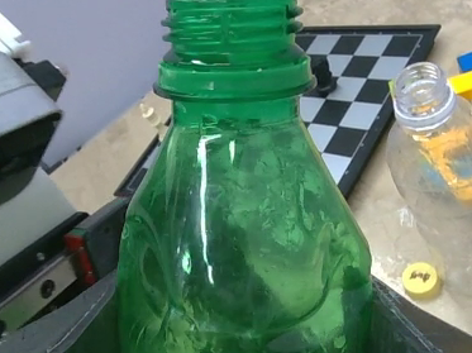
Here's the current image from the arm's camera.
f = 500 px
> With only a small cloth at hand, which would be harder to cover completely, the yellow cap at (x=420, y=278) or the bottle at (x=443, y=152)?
the bottle
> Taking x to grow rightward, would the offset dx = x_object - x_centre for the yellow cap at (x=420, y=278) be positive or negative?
positive
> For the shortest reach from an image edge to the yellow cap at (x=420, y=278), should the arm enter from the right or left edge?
right
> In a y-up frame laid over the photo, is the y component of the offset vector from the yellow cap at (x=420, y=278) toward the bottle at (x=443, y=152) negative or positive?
positive
